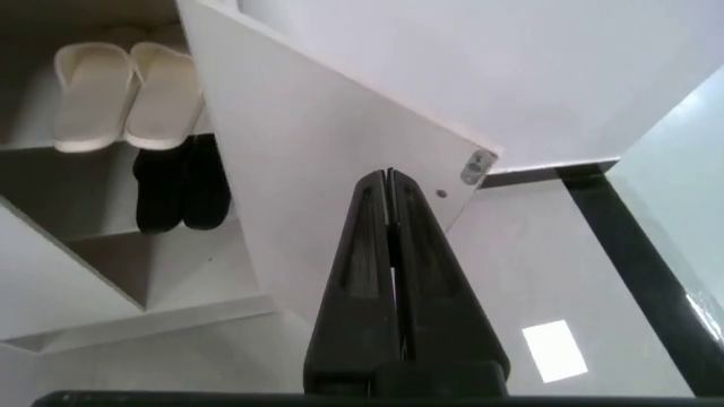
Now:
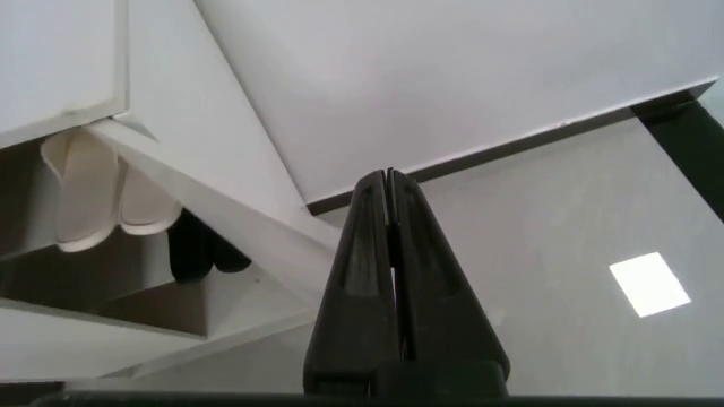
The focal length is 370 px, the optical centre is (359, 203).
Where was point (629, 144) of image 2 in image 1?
[554, 203]
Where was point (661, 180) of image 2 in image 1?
[575, 232]
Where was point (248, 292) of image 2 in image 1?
[197, 266]
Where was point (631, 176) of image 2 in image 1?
[553, 225]
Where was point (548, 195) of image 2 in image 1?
[486, 229]
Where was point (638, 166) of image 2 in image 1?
[559, 218]
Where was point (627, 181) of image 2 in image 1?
[549, 228]
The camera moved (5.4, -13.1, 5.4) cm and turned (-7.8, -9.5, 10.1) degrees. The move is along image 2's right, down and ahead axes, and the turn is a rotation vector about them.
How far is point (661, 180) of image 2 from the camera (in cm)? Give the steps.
In image 1: (575, 232)
Lens distortion: small
With the camera's turn undone = (575, 232) rotated by (7.8, 9.5, -10.1) degrees = (666, 133)
Disparity in y = 133 - 180 = -47 px
Pixels from centre = 133 - 203 = -70 px
Depth = (focal length × move down - pixels from centre × move ahead) / disparity = (370 × (-13.1) - (-70) × 5.4) / (-47) = (-4847 - (-378)) / (-47) = -4469 / (-47) = 95.1 cm
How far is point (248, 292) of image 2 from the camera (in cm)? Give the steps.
In image 1: (197, 266)
Lens distortion: small
With the camera's turn undone = (197, 266) rotated by (7.8, 9.5, -10.1) degrees = (276, 233)
Disparity in y = 233 - 292 = -59 px
Pixels from centre = 233 - 203 = 30 px
Depth = (focal length × move down - pixels from centre × move ahead) / disparity = (370 × (-13.1) - 30 × 5.4) / (-59) = (-4847 - 162) / (-59) = -5009 / (-59) = 84.9 cm
